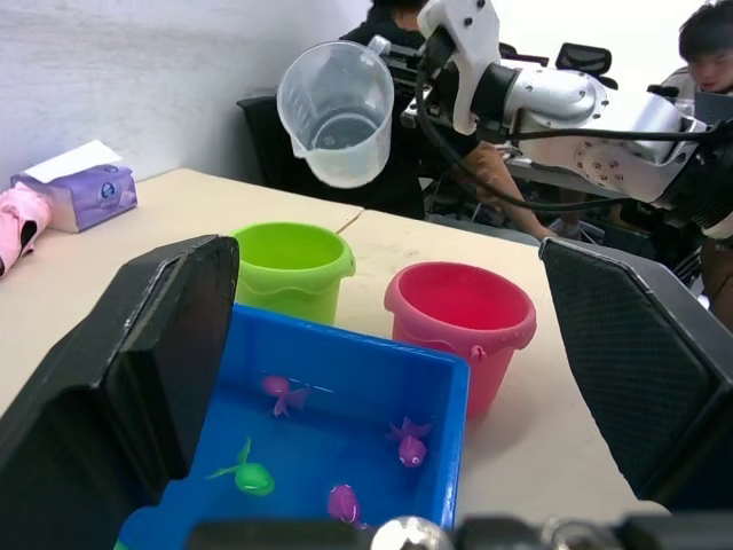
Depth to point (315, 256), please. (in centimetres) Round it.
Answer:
41 cm
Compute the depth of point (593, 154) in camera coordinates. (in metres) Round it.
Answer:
0.30 m
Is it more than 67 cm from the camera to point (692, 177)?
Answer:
No
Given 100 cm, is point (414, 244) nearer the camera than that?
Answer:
Yes
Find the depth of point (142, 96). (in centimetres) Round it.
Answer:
77 cm
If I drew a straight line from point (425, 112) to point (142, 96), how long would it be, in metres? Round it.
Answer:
0.63 m
